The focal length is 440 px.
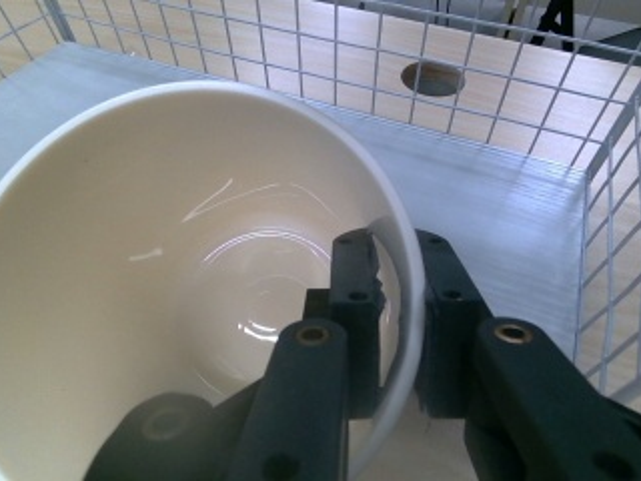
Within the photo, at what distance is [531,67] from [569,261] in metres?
0.194

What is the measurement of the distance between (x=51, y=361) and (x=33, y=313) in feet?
0.044

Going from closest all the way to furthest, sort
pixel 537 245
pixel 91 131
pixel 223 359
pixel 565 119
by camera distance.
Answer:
pixel 91 131, pixel 223 359, pixel 537 245, pixel 565 119

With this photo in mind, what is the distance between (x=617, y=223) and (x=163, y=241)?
0.781ft

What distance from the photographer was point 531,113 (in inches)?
11.50

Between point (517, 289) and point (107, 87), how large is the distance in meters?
0.296

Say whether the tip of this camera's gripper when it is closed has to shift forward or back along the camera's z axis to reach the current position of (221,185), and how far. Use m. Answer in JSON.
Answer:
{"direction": "forward", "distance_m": 0.054}

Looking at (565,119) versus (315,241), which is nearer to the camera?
(315,241)

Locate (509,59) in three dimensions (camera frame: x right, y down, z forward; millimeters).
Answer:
(151, -145, 337)

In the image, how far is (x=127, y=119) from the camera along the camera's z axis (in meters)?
0.119

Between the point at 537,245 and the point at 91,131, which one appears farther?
the point at 537,245

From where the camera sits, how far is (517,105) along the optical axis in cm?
29.8

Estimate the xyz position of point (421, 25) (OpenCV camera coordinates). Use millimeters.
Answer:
(87, -185, 368)

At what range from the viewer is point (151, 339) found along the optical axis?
0.166 meters

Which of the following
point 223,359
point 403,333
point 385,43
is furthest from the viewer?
point 385,43

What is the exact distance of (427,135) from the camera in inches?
10.52

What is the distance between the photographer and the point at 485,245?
214 mm

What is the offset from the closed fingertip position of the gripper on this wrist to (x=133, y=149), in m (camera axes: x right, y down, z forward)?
(-0.071, -0.033, 0.021)

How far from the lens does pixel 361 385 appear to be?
0.256 ft

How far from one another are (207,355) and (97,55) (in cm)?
28.1

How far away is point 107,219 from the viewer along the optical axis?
0.145 meters

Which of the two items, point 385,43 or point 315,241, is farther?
point 385,43

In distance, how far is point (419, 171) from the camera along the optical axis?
248 mm

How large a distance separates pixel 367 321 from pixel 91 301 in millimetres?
107

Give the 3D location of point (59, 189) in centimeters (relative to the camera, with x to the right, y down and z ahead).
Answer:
(-7.0, -1.4, 12.0)

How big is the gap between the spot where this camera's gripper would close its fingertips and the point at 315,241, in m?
0.066

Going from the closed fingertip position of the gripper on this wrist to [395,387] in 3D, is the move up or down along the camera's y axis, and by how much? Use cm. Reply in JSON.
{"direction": "down", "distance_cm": 2.1}
